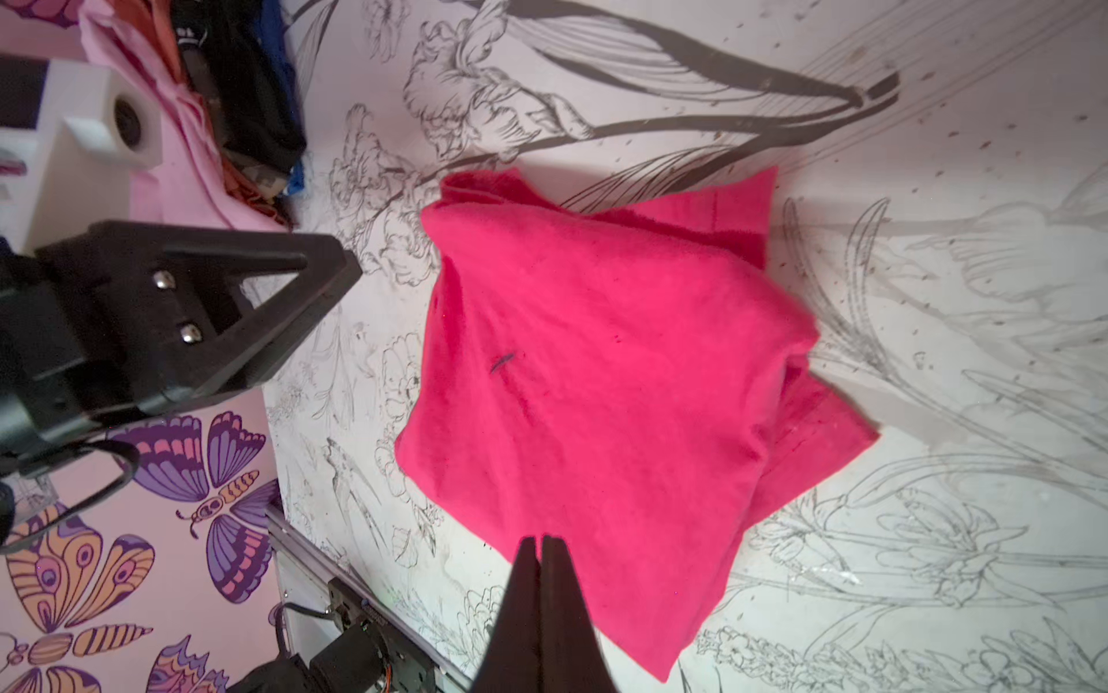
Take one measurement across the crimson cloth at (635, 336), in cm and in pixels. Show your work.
Real span ≈ 24.6 cm
Edge pixels: (468, 528), (774, 178)
Span in the image = √((774 - 468)² + (528 - 178)²) = 465 px
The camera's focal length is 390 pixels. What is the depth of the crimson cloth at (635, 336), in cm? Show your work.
Depth = focal length · real span / span in the image = 390 · 24.6 / 465 = 20.6 cm
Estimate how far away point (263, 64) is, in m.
0.341
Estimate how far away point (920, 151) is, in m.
0.138
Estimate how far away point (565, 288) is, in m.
0.193
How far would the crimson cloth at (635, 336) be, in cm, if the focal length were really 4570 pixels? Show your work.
Depth = focal length · real span / span in the image = 4570 · 24.6 / 465 = 241.8 cm
